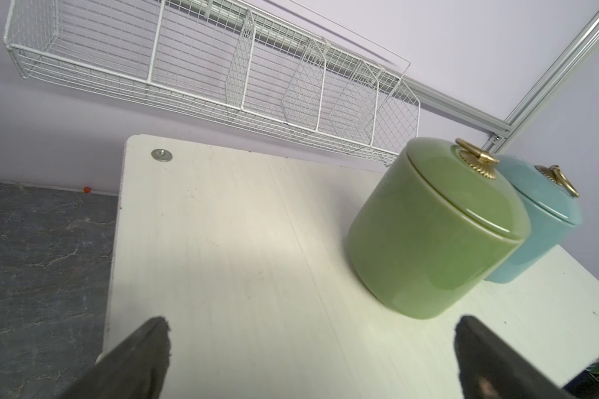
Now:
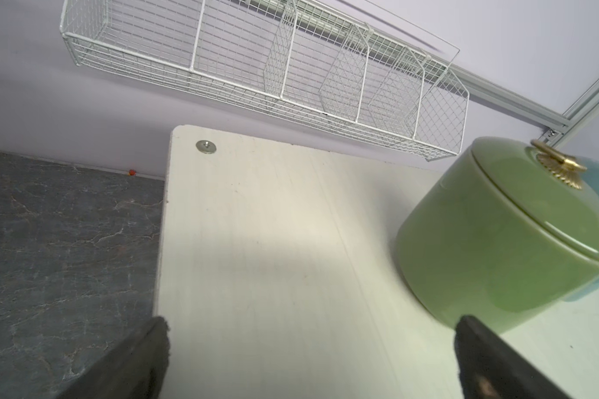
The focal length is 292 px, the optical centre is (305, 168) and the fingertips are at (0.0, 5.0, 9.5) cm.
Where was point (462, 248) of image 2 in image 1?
[402, 238]
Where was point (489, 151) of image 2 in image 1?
[420, 150]
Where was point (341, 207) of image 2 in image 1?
[296, 208]
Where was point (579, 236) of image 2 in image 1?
[493, 219]
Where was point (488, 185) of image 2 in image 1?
[419, 180]
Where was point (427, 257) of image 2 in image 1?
[374, 249]
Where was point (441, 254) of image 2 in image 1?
[385, 245]
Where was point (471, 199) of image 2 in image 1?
[407, 194]
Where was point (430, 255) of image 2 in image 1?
[376, 246]
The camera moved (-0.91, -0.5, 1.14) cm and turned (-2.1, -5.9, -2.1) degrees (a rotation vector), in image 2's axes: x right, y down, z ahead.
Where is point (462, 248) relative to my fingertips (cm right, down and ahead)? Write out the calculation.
Match in image 1: (402, 238)
Lens distortion: small
With the camera's turn undone = (402, 238) rotated by (2.1, 5.9, 2.1) degrees = (433, 234)
Parallax in x = 433 - 462 = -29 px
Pixels from centre = 433 - 305 = 128 px
Depth = (focal length * move right - pixels from centre * move ahead) / parallax = (292 * (-0.91) - 128 * 1.14) / (-29) = (-265.72 - 145.92) / (-29) = -411.64 / (-29) = 14.2 cm
Right of the camera: about 7.6 cm
Down from the camera: about 3.7 cm
Offset = (right, down, depth) - fingertips = (7.6, 3.7, 14.2) - (0.0, 5.0, 9.5) = (7.6, -1.3, 4.7) cm
Between the fingers? no
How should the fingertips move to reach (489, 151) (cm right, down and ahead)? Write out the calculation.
Match in image 1: (420, 150)
Lens distortion: small
With the camera's turn undone = (420, 150) rotated by (2.1, 5.9, 2.1) degrees = (458, 143)
Parallax in x = 458 - 489 = -31 px
Pixels from centre = 458 - 305 = 153 px
Depth = (focal length * move right - pixels from centre * move ahead) / parallax = (292 * (-0.91) - 153 * 1.14) / (-31) = (-265.72 - 174.42) / (-31) = -440.14 / (-31) = 14.2 cm
Right of the camera = (x - centre x) * depth / focal length = (489 - 305) * 14.2 / 292 = 8.9 cm
Down from the camera = (y - centre y) * depth / focal length = (151 - 168) * 14.2 / 292 = -0.8 cm
Offset = (right, down, depth) - fingertips = (8.9, -0.8, 14.2) - (0.0, 5.0, 9.5) = (8.9, -5.8, 4.7) cm
Between the fingers? no
